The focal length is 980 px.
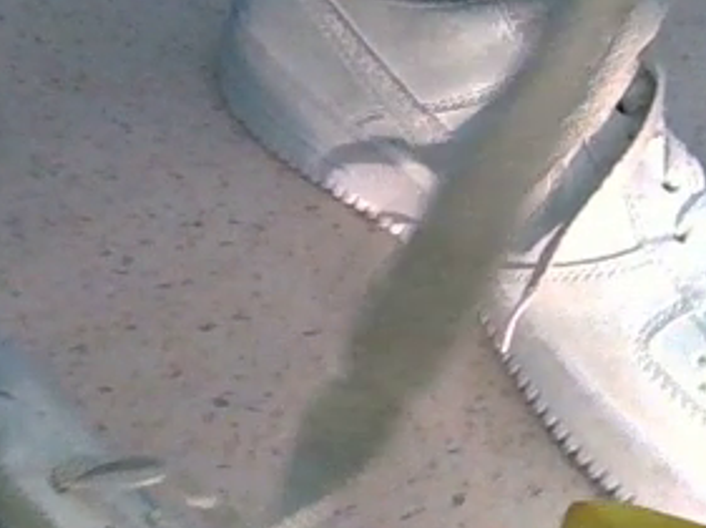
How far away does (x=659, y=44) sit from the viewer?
0.457 m

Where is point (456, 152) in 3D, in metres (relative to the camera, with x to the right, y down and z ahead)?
(0.030, -0.034, 0.298)

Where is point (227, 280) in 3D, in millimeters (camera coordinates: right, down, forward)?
(-42, 5, 321)

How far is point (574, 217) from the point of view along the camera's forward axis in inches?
10.94

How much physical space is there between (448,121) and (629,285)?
68mm

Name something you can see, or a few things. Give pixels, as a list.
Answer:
- lace (508,169)

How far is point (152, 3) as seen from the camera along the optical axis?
1.281ft

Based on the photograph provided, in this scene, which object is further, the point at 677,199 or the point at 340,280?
the point at 340,280

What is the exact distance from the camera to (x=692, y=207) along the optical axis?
0.919 ft

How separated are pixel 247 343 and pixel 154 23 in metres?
0.150

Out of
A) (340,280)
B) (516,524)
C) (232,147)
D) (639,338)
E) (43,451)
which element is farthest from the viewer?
(232,147)

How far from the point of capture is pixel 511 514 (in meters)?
0.299

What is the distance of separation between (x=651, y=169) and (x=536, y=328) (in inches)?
2.23

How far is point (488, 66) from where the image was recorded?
11.08 inches

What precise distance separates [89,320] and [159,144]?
7.9 cm

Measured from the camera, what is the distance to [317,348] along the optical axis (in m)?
0.315

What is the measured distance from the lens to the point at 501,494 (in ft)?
0.991

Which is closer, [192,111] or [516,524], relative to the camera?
[516,524]
